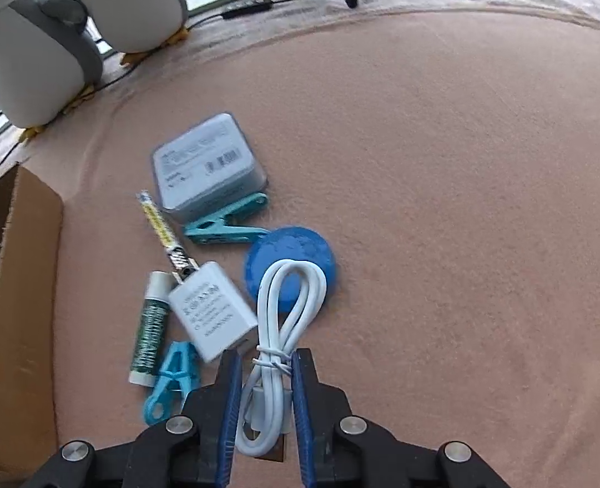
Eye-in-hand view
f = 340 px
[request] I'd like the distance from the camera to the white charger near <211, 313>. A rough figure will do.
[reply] ~17 cm
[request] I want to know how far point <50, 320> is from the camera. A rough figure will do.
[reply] ~21 cm
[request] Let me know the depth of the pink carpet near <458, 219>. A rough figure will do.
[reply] ~19 cm
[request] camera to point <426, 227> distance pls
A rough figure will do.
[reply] ~19 cm
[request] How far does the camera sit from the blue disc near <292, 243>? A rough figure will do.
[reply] ~19 cm
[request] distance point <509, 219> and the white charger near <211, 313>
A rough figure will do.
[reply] ~18 cm
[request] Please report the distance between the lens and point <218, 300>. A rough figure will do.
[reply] ~17 cm
